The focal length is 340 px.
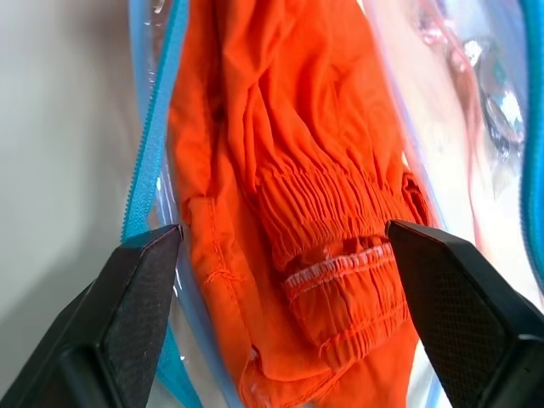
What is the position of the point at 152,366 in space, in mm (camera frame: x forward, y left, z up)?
(75, 26, -37)

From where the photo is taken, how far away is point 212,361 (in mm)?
113

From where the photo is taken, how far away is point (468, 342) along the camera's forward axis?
0.214 ft

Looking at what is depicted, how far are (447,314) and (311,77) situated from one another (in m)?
0.11

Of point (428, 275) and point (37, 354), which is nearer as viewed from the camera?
point (37, 354)

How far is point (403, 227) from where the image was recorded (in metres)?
0.09

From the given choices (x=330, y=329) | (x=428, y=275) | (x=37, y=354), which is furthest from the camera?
(x=330, y=329)

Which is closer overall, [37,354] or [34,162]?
[37,354]

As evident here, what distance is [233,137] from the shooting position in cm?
11.7

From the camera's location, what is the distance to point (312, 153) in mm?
131

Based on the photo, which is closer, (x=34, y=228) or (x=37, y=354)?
(x=37, y=354)

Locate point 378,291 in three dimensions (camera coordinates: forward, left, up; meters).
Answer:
(0.118, -0.040, -0.031)

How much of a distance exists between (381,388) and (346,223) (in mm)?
65

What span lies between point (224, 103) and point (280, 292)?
0.07 meters

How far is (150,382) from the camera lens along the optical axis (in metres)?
0.07

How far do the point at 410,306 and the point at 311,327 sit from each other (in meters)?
0.03

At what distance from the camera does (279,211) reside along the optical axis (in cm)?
11.7

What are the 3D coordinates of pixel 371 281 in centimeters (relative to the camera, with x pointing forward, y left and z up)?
(11.8, -3.7, -2.8)

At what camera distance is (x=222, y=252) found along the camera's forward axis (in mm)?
108

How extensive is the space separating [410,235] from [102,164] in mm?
100

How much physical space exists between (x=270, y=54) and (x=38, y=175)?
0.300 feet

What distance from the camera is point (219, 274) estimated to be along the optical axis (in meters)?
0.10

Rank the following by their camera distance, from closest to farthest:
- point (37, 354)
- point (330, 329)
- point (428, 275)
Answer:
point (37, 354), point (428, 275), point (330, 329)
